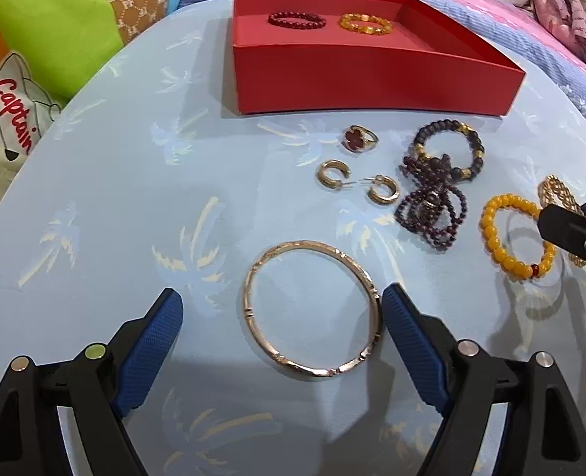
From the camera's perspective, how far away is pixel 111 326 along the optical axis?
109 mm

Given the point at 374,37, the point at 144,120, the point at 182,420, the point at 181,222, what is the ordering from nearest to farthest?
the point at 182,420 → the point at 181,222 → the point at 144,120 → the point at 374,37

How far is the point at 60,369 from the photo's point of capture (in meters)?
0.062

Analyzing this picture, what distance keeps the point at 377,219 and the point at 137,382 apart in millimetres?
127

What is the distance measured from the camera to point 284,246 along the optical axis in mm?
135

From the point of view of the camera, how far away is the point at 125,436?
0.154 ft

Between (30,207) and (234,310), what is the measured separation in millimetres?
149

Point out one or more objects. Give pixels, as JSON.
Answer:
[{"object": "rose-gold bangle", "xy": [313, 309]}]

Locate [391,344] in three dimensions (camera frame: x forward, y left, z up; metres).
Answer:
(0.115, -0.041, -0.045)

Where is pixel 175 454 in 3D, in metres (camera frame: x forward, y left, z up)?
(0.085, 0.043, -0.084)

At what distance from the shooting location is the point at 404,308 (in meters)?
0.100

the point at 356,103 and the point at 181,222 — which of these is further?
the point at 356,103

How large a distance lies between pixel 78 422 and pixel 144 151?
158 mm

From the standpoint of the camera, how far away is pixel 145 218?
5.45 inches

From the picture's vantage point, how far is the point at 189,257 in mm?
130

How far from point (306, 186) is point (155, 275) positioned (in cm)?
8.8

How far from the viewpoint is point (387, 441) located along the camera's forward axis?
3.66 inches

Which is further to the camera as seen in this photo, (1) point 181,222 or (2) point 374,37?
(2) point 374,37
